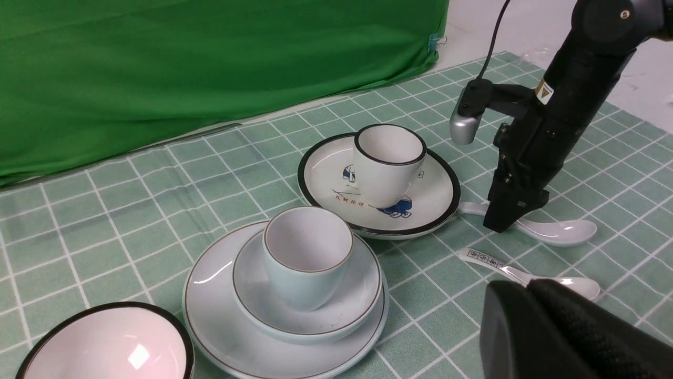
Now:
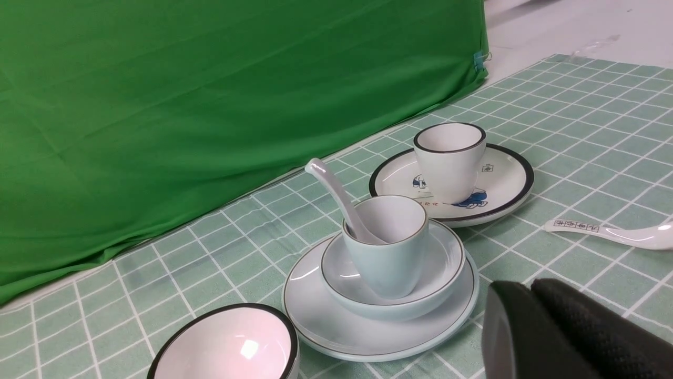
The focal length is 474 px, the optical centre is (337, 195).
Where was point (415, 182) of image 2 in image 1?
[346, 173]
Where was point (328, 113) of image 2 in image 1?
[269, 70]
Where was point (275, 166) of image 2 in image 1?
[199, 117]
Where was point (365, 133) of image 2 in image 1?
[304, 98]
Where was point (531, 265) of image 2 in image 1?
[438, 293]
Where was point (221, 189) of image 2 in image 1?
[132, 133]
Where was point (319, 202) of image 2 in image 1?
[242, 173]
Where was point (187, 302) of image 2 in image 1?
[75, 269]
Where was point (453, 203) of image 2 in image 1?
[379, 207]
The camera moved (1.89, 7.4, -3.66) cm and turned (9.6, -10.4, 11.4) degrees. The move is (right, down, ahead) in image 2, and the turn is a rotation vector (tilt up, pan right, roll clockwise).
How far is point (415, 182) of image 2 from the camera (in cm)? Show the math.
In image 1: (346, 173)
Lens distortion: small
Corrected for the turn = (346, 173) rotated by (-9.6, 10.4, -11.4) degrees = (437, 243)
Shift in y = 243 - 182 = 61 px
Pixels from centre = 243 - 195 = 48 px
Depth = (focal length * move down - pixels from centre * move ahead) / shift = (474 * 7.4 - 48 * (-3.66)) / 61 = (3507.6 - (-175.68)) / 61 = 3683.28 / 61 = 60.4 cm
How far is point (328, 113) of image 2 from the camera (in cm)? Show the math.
In image 1: (269, 70)
Lens distortion: small
Corrected for the turn = (269, 70) rotated by (-9.6, 10.4, -11.4) degrees = (341, 160)
Shift in y = 160 - 113 = 47 px
Pixels from centre = 160 - 195 = -35 px
Depth = (focal length * move down - pixels from centre * move ahead) / shift = (474 * 7.4 - (-35) * (-3.66)) / 47 = (3507.6 - 128.1) / 47 = 3379.5 / 47 = 71.9 cm
